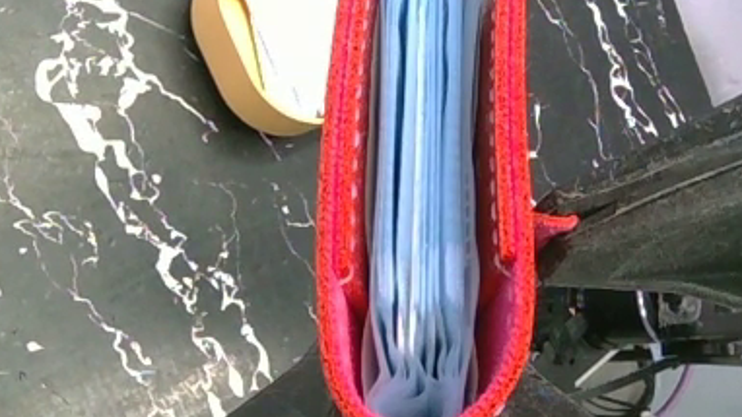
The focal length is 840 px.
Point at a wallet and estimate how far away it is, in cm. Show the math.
Pixel: (434, 229)
Edge pixels: (321, 163), (529, 174)
Size in pixels = sqrt((529 - 321)^2 + (174 - 163)^2) = 208 px
Physical size: about 2.1 cm
Distance = focal length * physical size / size in pixels = 840 * 2.1 / 208 = 8.5 cm
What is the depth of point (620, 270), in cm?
14.1
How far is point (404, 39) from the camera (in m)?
0.096
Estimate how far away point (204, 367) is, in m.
0.419
